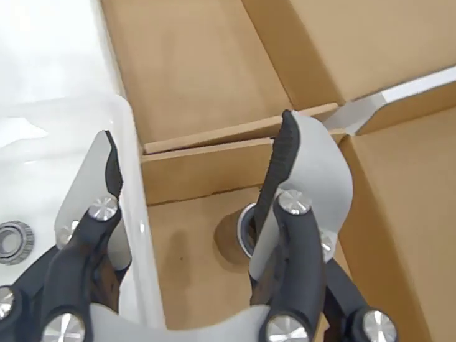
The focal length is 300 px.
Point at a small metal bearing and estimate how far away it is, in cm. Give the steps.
Location: (9, 242)
Opposite edges: (10, 221), (10, 263)
Size in the image = 263 - 221 = 42 px
True size: about 3.6 cm
Distance = focal length * true size / size in the image = 300 * 3.6 / 42 = 25.7 cm
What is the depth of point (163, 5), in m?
0.399
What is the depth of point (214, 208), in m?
0.307
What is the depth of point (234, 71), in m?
0.374
